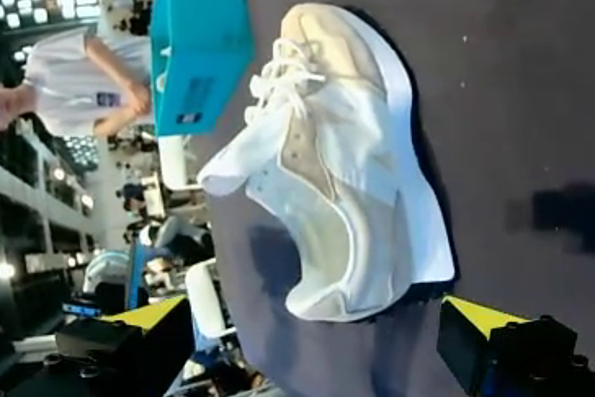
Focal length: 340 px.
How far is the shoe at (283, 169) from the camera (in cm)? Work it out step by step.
Physical size ~ 13.7 cm
Edges: (200, 183), (391, 152)
Apparent size = sqrt((391 - 200)**2 + (183 - 152)**2) = 193 px
Depth = focal length * physical size / apparent size = 340 * 13.7 / 193 = 24.1 cm
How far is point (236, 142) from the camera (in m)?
0.23
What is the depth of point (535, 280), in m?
0.19
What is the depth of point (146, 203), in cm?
416.6
